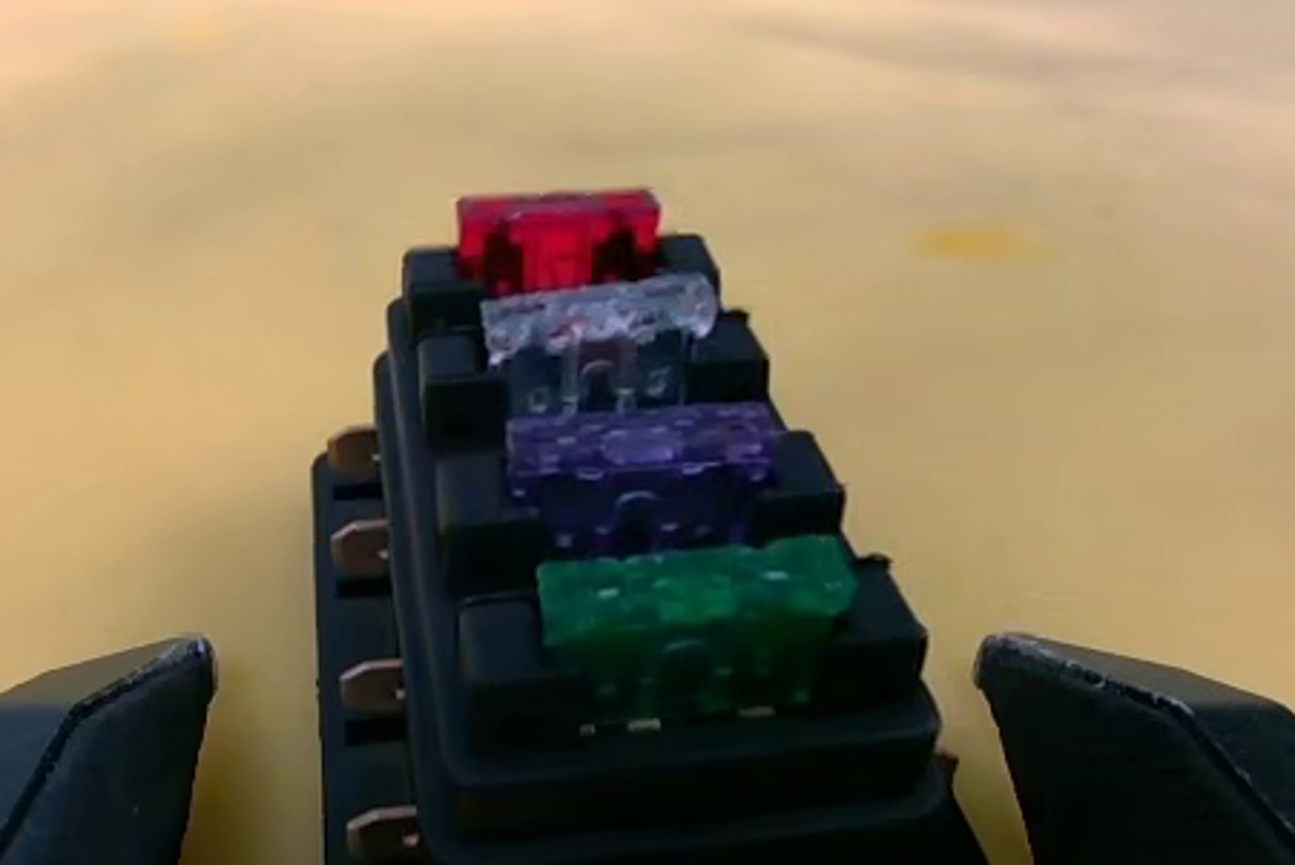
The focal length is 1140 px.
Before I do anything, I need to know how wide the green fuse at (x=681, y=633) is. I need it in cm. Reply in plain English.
Around 1.2 cm, I'd say.

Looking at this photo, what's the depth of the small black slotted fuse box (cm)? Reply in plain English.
Depth: 8.1 cm.

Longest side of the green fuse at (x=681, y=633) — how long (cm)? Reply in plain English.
2.1 cm.

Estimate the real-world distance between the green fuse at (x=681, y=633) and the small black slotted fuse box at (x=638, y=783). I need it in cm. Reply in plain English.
It comes to 1.2 cm.

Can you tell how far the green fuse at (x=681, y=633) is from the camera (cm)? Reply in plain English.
Around 7.7 cm.

